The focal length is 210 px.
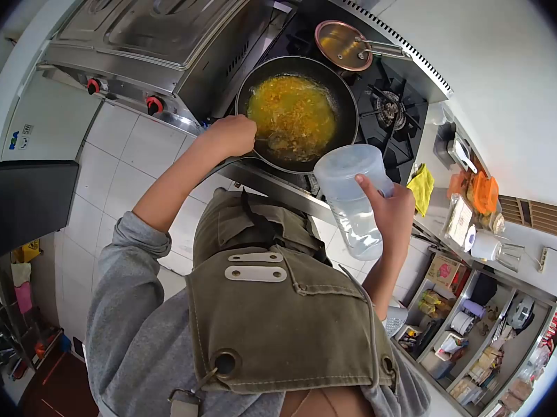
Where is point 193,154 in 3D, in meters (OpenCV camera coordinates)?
(-0.122, -0.078, 0.283)

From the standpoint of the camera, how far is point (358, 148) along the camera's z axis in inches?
13.93

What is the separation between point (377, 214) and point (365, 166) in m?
0.080

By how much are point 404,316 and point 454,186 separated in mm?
1059

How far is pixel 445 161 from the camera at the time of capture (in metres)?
0.790

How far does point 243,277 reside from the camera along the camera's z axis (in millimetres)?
208

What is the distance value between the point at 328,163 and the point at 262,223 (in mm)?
166

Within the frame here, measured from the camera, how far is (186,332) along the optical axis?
0.154 meters

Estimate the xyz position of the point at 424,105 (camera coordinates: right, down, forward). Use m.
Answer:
(0.567, -0.394, 0.607)

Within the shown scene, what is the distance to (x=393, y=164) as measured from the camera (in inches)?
24.40

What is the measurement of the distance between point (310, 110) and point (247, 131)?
26.2 cm

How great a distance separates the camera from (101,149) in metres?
0.935

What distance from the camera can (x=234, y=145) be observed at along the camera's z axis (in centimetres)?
29.9

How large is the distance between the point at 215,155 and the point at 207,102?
11.35 inches

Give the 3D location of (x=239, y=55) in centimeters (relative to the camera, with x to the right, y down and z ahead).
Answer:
(-10.2, -41.2, 45.6)

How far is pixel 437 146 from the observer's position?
76.9 centimetres

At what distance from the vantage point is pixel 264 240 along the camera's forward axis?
385mm

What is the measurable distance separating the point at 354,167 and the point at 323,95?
29.1 cm
